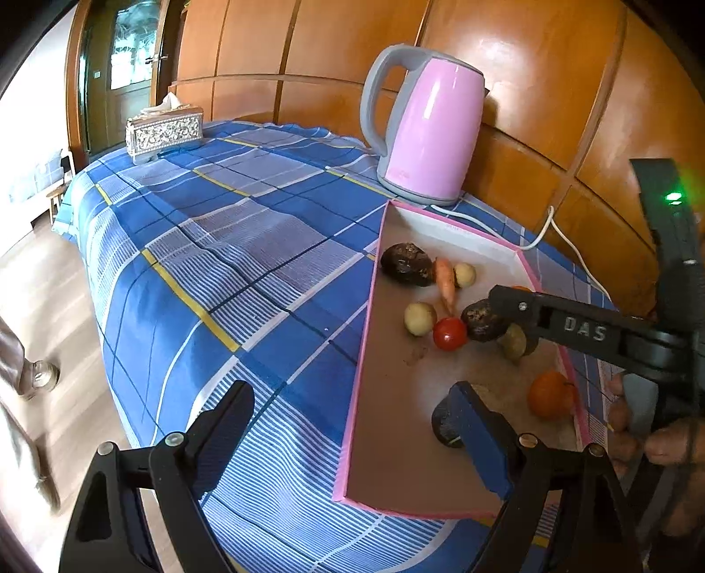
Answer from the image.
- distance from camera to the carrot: 24.1 cm
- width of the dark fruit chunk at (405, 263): 4.8 cm
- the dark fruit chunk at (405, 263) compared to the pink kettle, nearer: the dark fruit chunk
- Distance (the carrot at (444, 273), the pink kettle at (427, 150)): 21.8 cm
